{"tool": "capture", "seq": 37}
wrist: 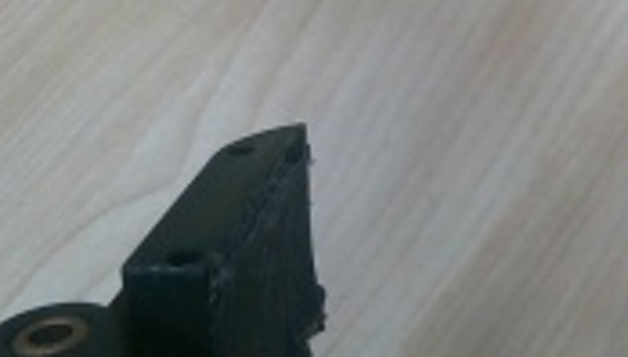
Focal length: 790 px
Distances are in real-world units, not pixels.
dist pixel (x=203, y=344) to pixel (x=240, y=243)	10 mm.
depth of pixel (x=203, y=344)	75 mm.
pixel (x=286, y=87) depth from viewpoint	207 mm.
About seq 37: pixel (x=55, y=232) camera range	215 mm.
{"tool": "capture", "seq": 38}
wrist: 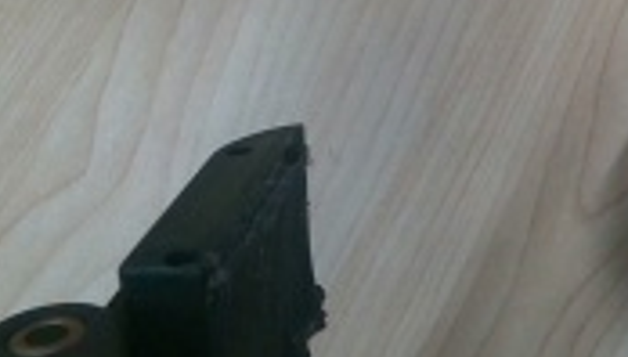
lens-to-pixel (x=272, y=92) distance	203 mm.
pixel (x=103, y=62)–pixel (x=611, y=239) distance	138 mm.
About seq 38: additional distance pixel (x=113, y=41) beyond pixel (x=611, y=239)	44 mm.
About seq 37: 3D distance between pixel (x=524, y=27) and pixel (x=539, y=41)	5 mm.
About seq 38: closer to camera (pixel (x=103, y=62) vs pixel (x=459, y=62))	Pixel (x=459, y=62).
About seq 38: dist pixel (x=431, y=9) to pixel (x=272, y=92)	45 mm.
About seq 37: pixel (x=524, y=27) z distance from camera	193 mm.
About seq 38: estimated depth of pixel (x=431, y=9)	193 mm.
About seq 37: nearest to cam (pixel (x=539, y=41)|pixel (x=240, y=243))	Pixel (x=240, y=243).
